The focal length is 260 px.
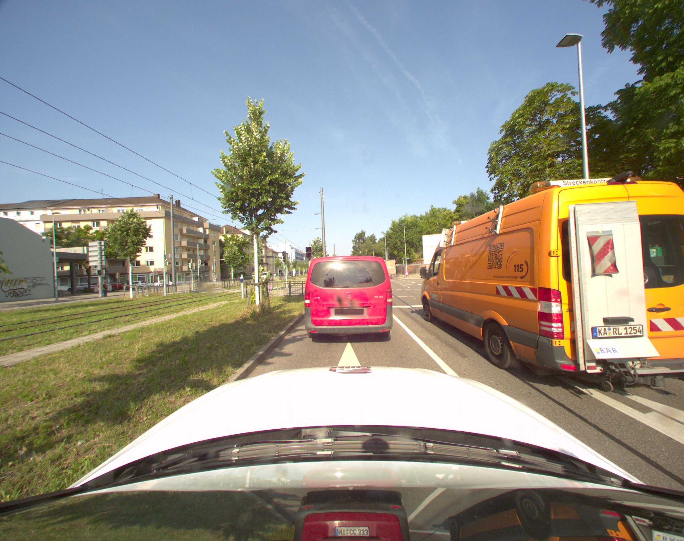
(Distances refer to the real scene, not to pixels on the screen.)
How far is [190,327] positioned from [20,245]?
118 ft

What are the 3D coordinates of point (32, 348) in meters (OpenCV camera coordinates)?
(-6.75, 1.68, 5.50)

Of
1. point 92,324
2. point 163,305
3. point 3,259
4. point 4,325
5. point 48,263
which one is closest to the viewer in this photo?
point 92,324

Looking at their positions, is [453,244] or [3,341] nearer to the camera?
[453,244]

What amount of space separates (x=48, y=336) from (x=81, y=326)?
4.04 ft

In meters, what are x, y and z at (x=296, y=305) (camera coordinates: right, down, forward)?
(-2.16, 1.54, 10.88)

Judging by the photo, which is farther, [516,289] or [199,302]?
[199,302]

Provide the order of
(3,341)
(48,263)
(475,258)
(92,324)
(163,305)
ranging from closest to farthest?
(475,258) < (3,341) < (92,324) < (163,305) < (48,263)

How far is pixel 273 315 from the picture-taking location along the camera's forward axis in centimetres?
817

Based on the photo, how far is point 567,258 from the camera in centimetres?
288

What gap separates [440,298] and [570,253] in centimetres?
362

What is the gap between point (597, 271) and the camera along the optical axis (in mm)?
2860

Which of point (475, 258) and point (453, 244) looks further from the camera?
point (453, 244)

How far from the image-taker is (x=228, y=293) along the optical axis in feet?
66.6

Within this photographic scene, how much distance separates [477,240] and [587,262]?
1.90m

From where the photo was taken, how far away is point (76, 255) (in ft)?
107

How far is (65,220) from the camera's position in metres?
51.7

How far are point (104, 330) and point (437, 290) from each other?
9254 millimetres

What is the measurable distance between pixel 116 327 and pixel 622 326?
1093 centimetres

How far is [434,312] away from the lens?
702 centimetres

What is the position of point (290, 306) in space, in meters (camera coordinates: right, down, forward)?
(-2.28, 1.51, 10.34)

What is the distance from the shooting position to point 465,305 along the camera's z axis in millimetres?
5030

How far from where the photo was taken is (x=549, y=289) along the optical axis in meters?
2.92
